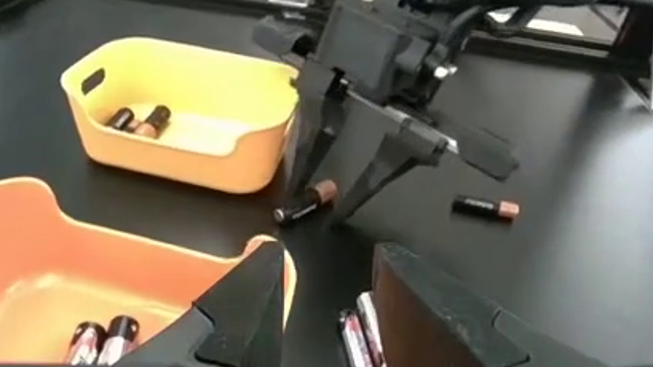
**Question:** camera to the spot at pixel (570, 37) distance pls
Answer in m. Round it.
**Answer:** approx. 0.72 m

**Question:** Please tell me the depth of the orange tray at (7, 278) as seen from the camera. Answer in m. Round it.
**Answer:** approx. 0.26 m

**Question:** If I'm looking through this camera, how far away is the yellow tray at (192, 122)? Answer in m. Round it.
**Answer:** approx. 0.42 m

